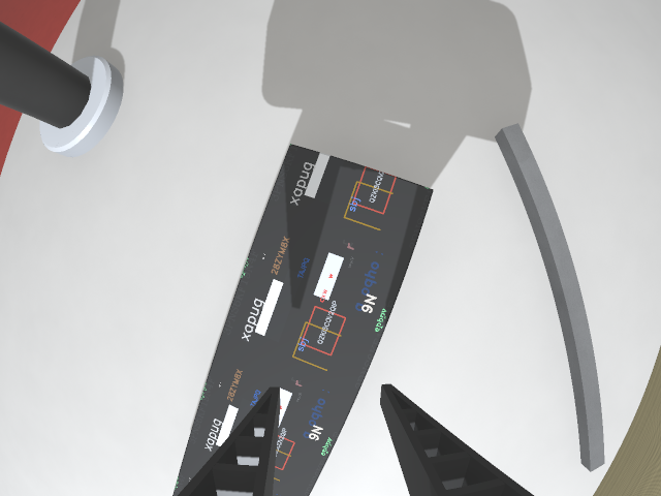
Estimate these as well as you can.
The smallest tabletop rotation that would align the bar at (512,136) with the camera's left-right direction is 70°.
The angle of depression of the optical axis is 83°.
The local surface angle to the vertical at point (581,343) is 89°.
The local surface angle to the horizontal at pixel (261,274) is 0°.
